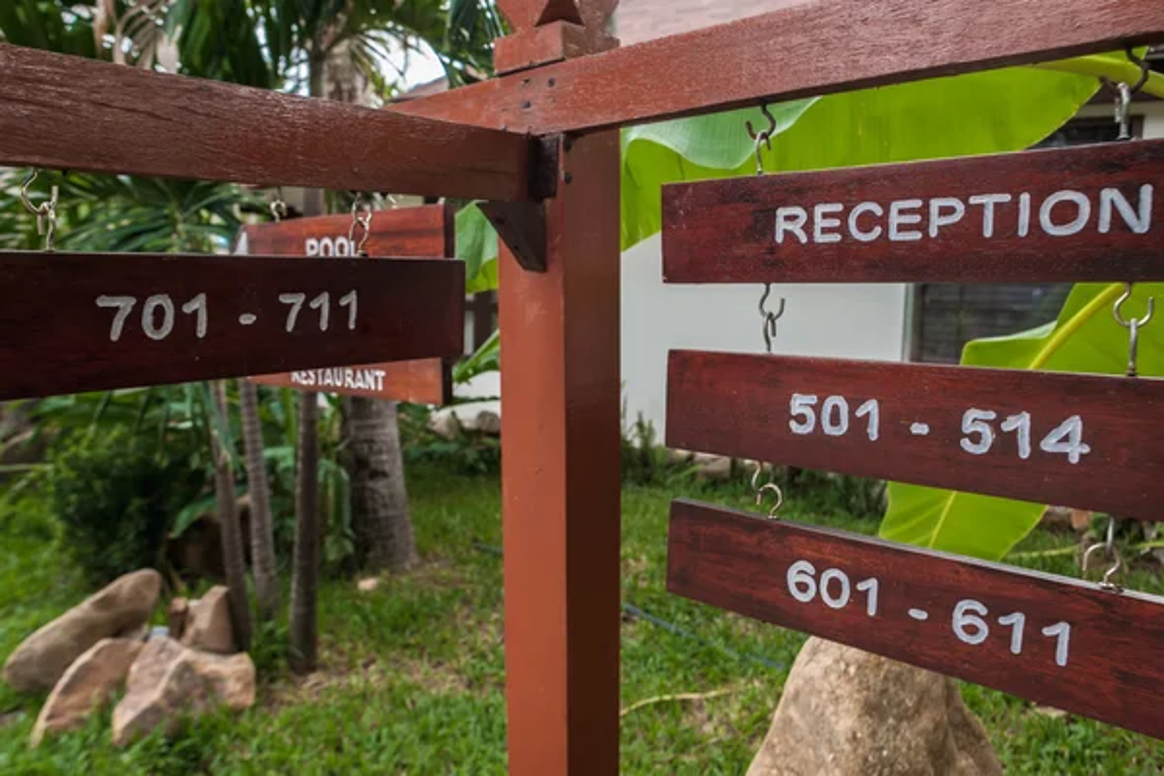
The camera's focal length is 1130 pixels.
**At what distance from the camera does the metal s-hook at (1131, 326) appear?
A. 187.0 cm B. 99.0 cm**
B

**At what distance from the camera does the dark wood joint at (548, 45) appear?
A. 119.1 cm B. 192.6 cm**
A

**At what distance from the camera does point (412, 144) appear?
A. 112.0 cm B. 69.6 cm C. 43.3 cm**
A

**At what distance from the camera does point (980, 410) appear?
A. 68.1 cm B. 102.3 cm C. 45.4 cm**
B

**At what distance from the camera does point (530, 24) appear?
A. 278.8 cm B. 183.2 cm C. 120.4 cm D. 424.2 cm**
C

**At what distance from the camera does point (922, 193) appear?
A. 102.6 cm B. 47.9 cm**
A

